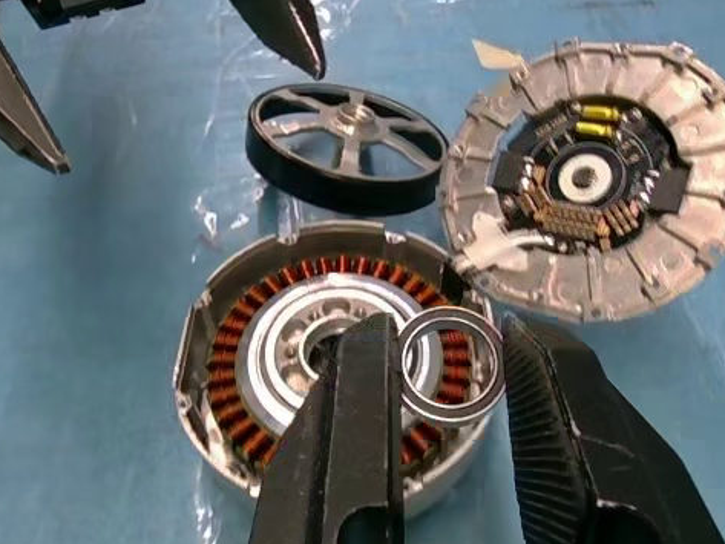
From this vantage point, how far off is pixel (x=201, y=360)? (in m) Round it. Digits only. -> 0.18
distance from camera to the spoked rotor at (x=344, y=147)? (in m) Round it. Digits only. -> 0.23
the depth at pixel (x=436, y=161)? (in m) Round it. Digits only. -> 0.24
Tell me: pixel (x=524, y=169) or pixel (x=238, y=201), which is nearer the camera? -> pixel (x=524, y=169)
